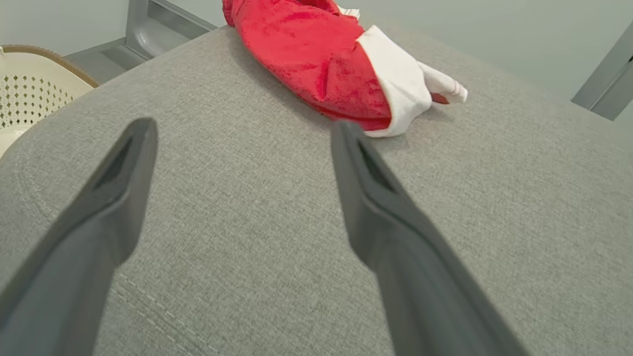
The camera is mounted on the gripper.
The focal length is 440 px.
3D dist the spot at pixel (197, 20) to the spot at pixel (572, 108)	0.851 m
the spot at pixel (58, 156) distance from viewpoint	0.247 m
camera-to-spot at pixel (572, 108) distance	0.504 m
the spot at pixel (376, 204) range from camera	0.084 m
